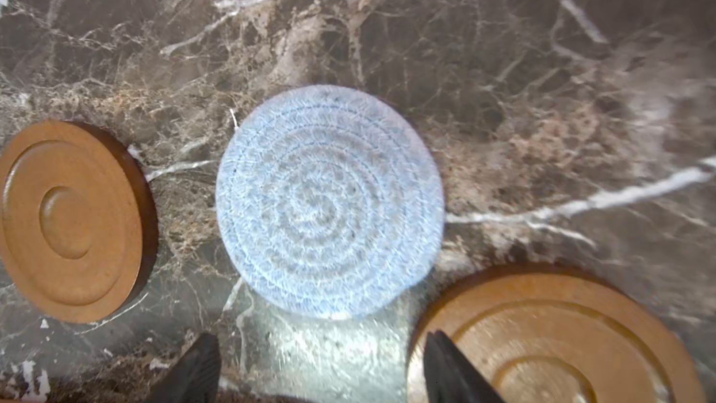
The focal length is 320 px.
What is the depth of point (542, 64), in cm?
12.9
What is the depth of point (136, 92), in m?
0.175
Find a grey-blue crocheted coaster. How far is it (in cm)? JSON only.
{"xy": [330, 191], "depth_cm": 14.9}
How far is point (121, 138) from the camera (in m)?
0.180
